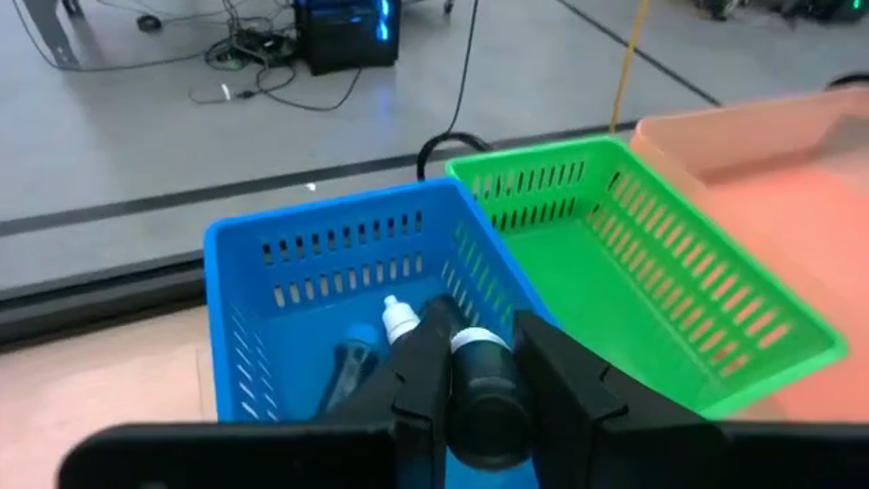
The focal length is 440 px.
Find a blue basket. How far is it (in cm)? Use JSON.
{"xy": [308, 262], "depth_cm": 20.0}
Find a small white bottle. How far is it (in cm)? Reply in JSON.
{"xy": [399, 317], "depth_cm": 19.3}
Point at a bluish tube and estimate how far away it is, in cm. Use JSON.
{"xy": [357, 359], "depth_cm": 17.9}
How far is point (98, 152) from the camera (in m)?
1.551
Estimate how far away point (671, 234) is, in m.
0.227
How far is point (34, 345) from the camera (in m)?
0.190
